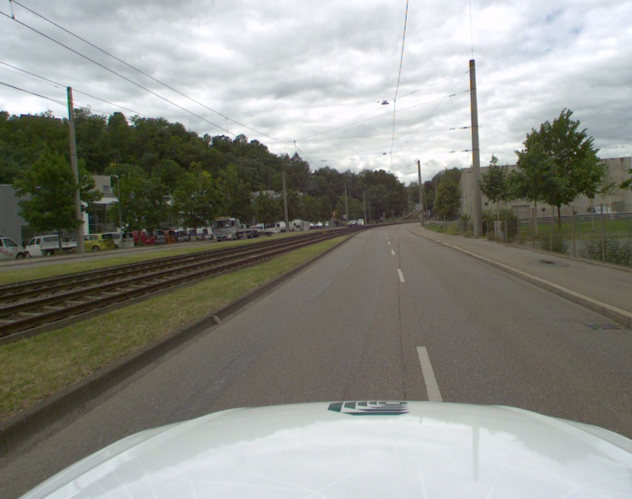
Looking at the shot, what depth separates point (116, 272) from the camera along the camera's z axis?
746 inches

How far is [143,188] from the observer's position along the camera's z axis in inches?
1940

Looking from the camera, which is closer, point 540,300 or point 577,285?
point 540,300

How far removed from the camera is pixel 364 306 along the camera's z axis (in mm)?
8485

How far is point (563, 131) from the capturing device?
3243 centimetres

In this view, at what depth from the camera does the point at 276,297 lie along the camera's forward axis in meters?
9.97

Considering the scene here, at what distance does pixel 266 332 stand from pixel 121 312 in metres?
3.32

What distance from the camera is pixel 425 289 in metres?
10.3

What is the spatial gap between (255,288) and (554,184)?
64.7 ft

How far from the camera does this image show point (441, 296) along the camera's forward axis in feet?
30.6

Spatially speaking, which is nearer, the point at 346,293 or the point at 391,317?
the point at 391,317

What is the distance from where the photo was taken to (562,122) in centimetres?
3279

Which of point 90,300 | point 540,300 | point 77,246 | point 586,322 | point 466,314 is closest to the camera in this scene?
point 586,322

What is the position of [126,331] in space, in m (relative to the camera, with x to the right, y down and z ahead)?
(-2.55, 1.09, 7.01)

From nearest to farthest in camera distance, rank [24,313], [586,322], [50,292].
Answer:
[586,322]
[24,313]
[50,292]

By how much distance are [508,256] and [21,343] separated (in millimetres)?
14238

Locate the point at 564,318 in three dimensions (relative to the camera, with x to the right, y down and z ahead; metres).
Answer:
(3.79, 1.03, 7.10)

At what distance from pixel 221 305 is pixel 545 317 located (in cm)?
515

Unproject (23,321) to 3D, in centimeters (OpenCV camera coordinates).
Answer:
(-520, 125, 939)

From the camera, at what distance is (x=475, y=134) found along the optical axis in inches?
1288

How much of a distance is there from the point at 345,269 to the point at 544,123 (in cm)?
2587

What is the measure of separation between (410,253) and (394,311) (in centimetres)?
1274

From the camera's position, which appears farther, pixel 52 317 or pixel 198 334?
pixel 52 317
